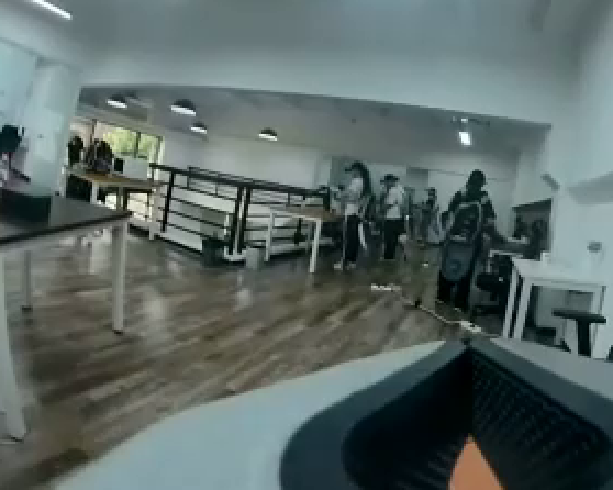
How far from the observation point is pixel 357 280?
13.527ft

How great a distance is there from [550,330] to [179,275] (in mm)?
3552

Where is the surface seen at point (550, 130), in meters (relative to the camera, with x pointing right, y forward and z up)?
(2.293, 2.470, 1.087)

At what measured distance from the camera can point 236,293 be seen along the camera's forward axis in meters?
3.237

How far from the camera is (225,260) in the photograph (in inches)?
165.03

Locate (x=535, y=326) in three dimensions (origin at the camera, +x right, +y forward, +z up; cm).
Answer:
(207.9, 267.2, -88.8)

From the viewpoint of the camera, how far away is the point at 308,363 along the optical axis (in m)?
2.135

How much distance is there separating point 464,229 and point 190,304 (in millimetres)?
2518

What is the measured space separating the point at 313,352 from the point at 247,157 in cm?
421.1

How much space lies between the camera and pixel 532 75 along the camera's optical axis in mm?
2459

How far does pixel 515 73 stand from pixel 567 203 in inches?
57.67

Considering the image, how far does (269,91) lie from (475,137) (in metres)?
2.932

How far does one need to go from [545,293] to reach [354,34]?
3519mm

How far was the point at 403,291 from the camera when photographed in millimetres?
3828

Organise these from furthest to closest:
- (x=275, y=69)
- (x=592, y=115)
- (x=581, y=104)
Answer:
(x=275, y=69)
(x=581, y=104)
(x=592, y=115)

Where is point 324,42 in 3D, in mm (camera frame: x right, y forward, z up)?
(54, 3537, 2316)

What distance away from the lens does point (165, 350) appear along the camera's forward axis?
210.1cm

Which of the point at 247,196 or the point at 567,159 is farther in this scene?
the point at 247,196

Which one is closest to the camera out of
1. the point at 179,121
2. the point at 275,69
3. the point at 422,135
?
the point at 275,69

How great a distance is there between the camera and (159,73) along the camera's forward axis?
476.3 cm

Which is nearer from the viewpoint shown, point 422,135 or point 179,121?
point 422,135

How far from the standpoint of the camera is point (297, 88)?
3.719 m

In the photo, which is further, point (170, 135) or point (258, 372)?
point (170, 135)
